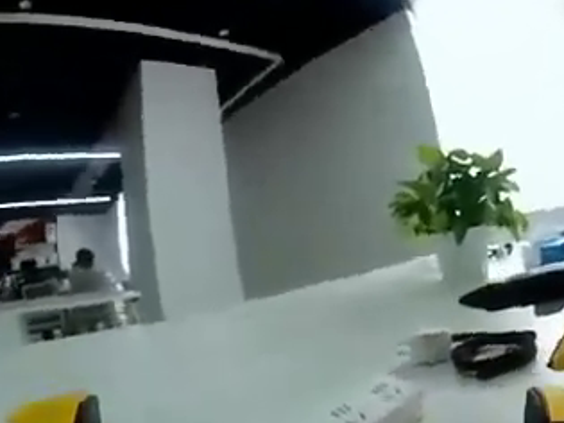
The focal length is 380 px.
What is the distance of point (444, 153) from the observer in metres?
0.968

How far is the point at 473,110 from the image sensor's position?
7.084 feet

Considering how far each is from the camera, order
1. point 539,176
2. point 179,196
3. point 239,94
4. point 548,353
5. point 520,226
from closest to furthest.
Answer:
point 548,353, point 520,226, point 539,176, point 179,196, point 239,94

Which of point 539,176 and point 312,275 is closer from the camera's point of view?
point 539,176

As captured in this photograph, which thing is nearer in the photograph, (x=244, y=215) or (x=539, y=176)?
(x=539, y=176)

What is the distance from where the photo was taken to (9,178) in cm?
443.5

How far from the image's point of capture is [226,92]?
3971 mm

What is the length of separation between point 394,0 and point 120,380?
2.954 m

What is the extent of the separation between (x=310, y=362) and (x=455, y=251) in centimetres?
57.9

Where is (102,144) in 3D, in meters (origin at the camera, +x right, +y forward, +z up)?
(-2.198, 4.237, 0.826)

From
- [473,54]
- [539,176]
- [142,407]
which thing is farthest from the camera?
[473,54]

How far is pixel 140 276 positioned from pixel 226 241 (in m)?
0.773

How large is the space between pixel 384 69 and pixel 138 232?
226.8 cm

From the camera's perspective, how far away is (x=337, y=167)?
3.066 m

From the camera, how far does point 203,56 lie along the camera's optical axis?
3.146 metres

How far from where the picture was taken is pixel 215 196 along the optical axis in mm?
3028

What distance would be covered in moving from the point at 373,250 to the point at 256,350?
93.68 inches

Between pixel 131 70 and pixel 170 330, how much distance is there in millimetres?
2786

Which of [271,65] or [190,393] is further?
[271,65]

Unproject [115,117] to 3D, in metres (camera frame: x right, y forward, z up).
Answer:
(-1.572, 3.256, 0.885)

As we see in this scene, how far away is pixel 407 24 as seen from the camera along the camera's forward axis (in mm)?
2451

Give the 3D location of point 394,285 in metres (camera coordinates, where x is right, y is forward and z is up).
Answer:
(0.311, 1.004, -0.206)

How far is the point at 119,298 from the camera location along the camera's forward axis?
7.743 feet
